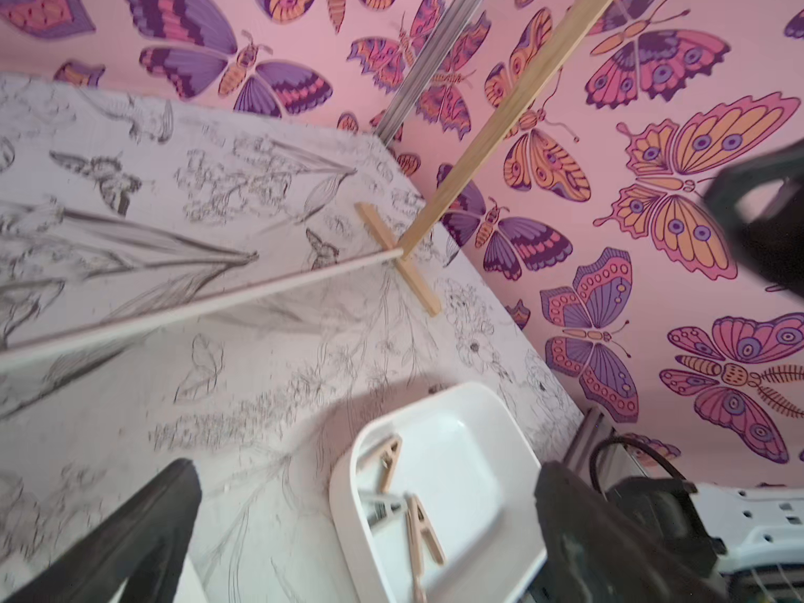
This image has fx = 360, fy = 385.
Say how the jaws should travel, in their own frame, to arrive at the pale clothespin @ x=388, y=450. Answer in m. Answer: 0.019 m to the right, then 0.230 m down, then 0.195 m forward
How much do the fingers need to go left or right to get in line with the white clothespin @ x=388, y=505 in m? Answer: 0.017 m to the right
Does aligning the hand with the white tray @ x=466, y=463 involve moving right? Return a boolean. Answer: true
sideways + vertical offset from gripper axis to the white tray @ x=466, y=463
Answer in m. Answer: 0.117 m to the right, then 0.297 m down
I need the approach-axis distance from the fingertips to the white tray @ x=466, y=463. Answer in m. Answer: about 0.231 m
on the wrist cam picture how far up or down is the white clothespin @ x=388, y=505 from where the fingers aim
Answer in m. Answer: 0.248 m down
